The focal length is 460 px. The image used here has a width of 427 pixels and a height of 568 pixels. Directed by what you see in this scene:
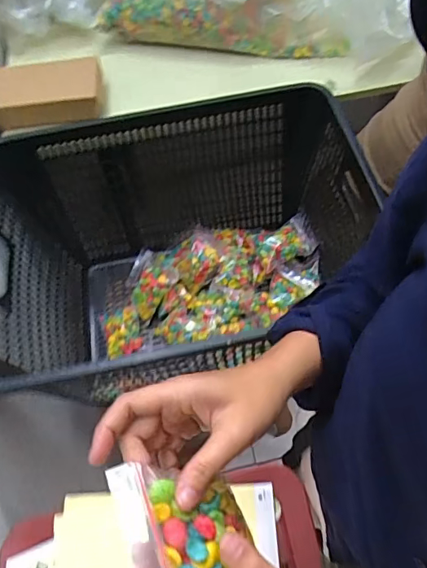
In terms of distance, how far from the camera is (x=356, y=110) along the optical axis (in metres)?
0.807

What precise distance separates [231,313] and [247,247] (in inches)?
5.53

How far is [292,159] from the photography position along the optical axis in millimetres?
881

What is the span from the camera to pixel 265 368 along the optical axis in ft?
1.026

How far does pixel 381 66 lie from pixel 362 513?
75.3 cm

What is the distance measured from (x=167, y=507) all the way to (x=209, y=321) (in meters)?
0.612

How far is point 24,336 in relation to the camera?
0.716 meters

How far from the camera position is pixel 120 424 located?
11.08 inches

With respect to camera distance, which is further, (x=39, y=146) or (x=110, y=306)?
(x=110, y=306)

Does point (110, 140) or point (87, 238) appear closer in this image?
point (110, 140)

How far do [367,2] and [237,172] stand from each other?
14.70 inches

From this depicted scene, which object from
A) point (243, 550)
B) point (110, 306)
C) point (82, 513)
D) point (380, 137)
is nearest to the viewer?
point (243, 550)

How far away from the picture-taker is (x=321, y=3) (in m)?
0.791

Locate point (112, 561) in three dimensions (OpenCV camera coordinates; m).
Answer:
(-0.121, 0.334, 0.567)

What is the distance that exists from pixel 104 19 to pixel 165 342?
621 millimetres

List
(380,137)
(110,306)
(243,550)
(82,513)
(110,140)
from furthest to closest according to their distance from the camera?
(110,306) → (110,140) → (380,137) → (82,513) → (243,550)

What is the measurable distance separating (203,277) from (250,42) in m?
0.451

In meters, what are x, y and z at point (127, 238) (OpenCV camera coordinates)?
(-0.180, -0.095, 0.979)

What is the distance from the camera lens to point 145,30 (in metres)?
0.876

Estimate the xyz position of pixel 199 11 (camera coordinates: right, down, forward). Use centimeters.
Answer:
(-2.6, -49.5, 83.6)

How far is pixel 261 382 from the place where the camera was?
0.301 meters

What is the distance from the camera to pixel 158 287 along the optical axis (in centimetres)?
88.9

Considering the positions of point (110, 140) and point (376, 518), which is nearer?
point (376, 518)
